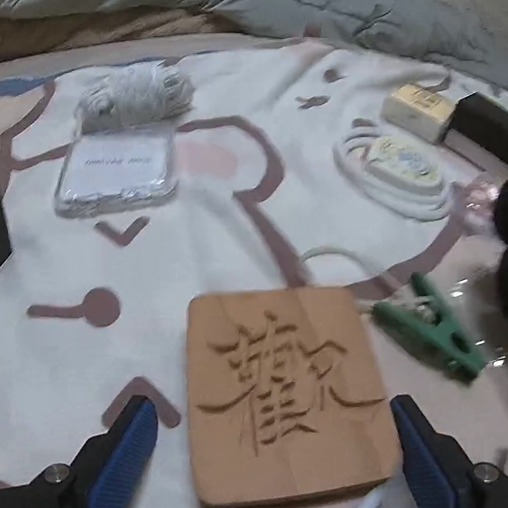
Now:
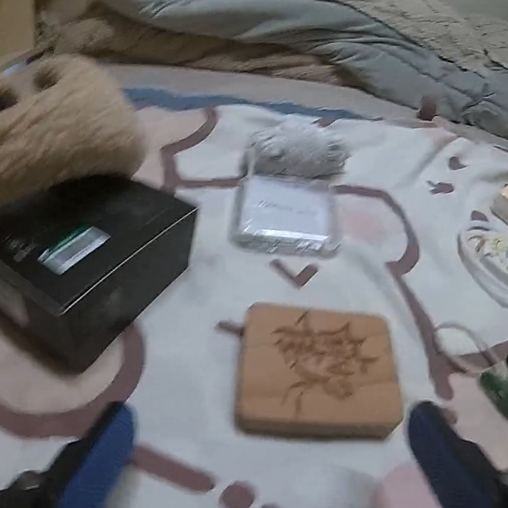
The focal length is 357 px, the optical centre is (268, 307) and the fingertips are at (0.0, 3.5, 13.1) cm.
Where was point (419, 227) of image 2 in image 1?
[282, 147]
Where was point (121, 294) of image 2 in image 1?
out of view
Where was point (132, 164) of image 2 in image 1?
out of view
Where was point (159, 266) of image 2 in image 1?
out of view
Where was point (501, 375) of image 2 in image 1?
[405, 304]
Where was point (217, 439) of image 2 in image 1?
[27, 444]
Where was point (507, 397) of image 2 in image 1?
[416, 334]
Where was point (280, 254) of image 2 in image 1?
[106, 214]
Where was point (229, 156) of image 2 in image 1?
[65, 124]
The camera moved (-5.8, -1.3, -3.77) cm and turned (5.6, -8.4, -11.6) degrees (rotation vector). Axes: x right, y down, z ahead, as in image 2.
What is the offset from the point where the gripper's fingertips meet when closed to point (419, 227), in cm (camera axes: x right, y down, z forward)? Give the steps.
Same point in image 1: (282, 147)
Lens distortion: too large to triangulate
Estimated depth ≈ 25.4 cm
Right of the camera ≈ 11.7 cm
Down from the camera ≈ -6.2 cm
Offset = (right, down, depth) - fingertips = (11.7, -6.2, 25.4) - (0.0, 3.5, 13.1) = (11.7, -9.7, 12.3) cm
Between the fingers? no
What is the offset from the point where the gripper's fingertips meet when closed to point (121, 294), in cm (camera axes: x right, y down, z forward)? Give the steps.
Same point in image 1: out of view, so can't triangulate
Estimated depth ≈ 14.9 cm
Right of the camera ≈ -6.5 cm
Down from the camera ≈ -0.6 cm
Offset = (right, down, depth) - fingertips = (-6.5, -0.6, 14.9) - (0.0, 3.5, 13.1) = (-6.5, -4.1, 1.8) cm
Between the fingers? no
